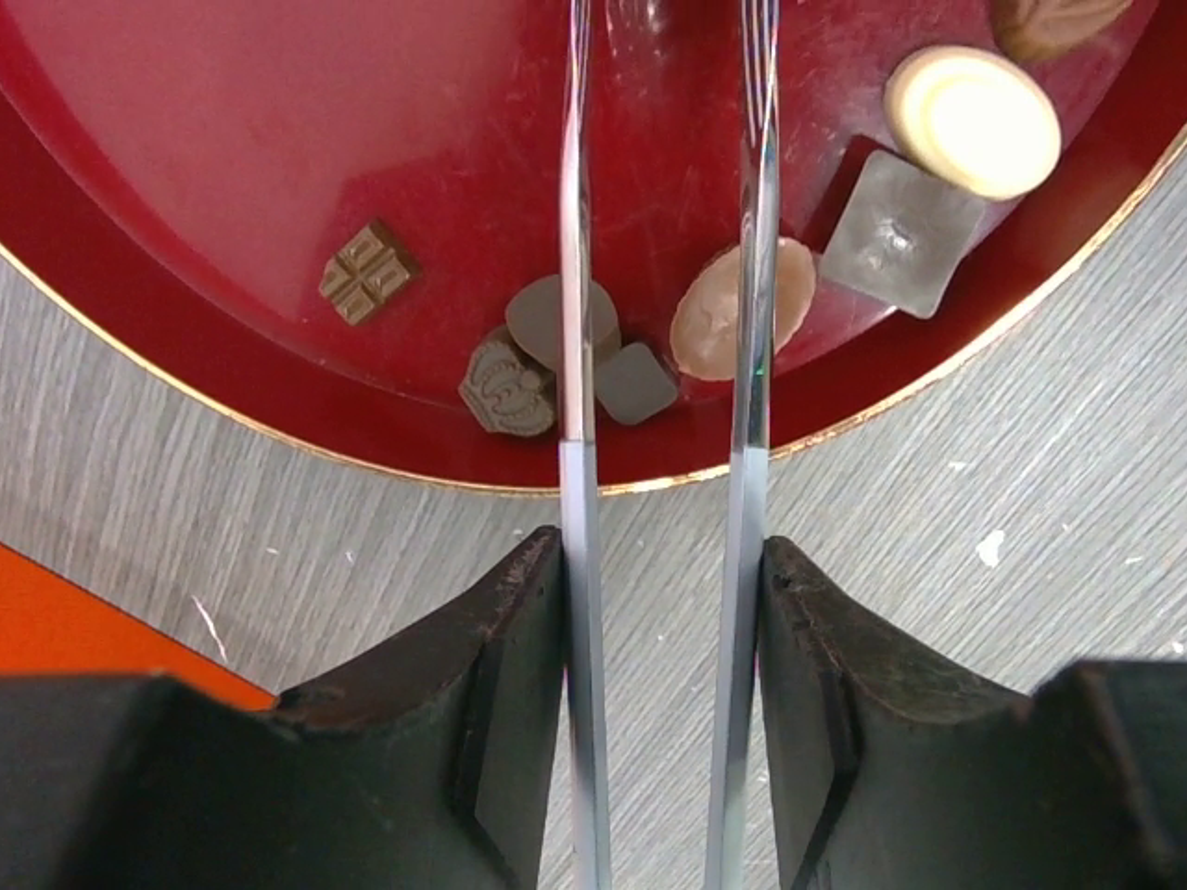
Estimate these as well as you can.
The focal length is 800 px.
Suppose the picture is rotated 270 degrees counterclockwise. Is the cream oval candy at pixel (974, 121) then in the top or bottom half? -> bottom
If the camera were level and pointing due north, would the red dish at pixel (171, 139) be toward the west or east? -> west
